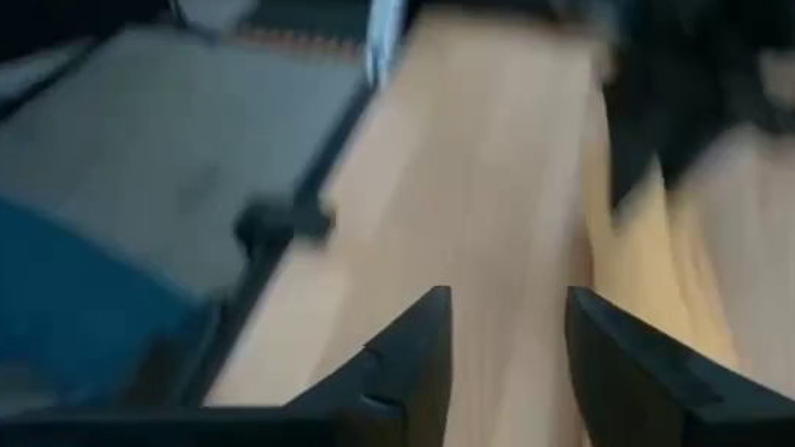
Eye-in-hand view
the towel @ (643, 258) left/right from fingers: right by 7.7 centimeters
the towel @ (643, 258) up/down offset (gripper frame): down by 4.5 centimeters
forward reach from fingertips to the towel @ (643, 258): 12.2 centimeters
